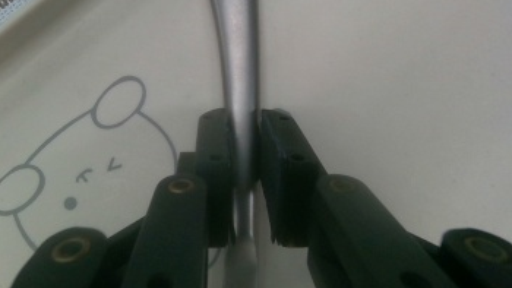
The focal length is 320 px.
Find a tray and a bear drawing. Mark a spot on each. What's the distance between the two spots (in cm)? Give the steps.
Tray: at (378, 51), depth: about 11.8 cm
Bear drawing: at (79, 167), depth: about 11.3 cm
Difference in the image plane: about 11.7 cm
Depth difference = 11.8 - 11.3 = 0.5 cm
Total distance = sqrt(difference in the image plane^2 + depth difference^2) = sqrt(11.7^2 + 0.5^2) = 11.7 cm
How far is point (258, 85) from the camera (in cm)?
10.0
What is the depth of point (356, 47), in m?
0.118
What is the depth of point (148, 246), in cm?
5.4
